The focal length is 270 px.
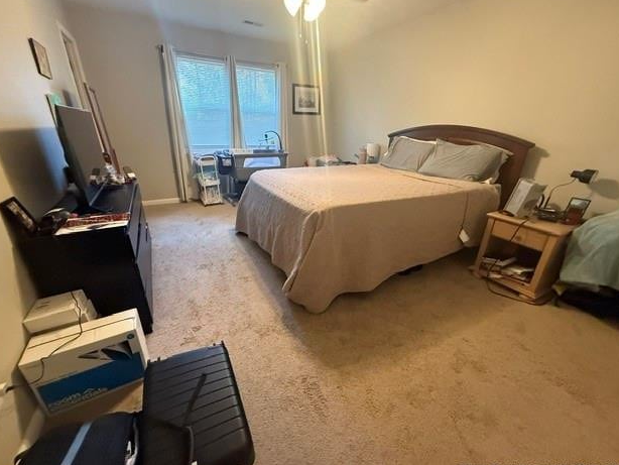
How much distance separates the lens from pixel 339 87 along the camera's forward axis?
4445mm

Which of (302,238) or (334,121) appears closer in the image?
(302,238)

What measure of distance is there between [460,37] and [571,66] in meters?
1.05

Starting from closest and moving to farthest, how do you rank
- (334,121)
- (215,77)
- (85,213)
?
1. (85,213)
2. (215,77)
3. (334,121)

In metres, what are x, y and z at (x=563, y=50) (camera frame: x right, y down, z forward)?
(1.90, -1.36, 2.03)

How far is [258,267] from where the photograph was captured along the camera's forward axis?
2.26m

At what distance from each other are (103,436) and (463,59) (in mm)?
3661

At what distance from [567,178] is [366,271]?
6.04ft

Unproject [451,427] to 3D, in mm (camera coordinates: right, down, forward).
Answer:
(577, 793, 1101)

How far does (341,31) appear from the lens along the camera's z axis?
3.69m

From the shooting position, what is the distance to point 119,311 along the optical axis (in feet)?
4.76

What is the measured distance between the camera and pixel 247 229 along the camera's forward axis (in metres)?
2.68

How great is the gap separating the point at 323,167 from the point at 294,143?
82.1 inches

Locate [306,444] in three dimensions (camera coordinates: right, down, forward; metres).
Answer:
(-0.01, 0.81, 1.04)

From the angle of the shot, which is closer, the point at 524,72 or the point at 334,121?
the point at 524,72

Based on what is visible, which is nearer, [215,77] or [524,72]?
[524,72]

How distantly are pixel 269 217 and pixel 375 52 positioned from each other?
9.86ft

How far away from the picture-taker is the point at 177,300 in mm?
1843

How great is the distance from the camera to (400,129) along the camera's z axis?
3.49 m

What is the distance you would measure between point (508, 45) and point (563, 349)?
7.96 feet

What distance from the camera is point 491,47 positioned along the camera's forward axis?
2.45m

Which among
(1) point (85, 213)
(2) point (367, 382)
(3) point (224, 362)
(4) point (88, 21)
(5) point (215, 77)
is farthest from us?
(5) point (215, 77)

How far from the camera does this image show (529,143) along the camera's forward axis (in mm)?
2266
